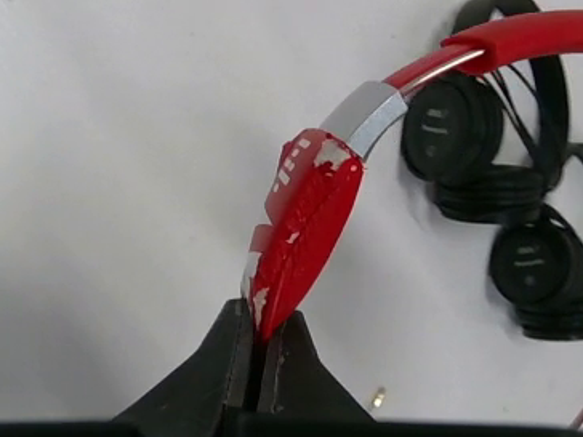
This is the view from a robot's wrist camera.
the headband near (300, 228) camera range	124mm
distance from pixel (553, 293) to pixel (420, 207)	119mm
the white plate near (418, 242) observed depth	No white plate visible
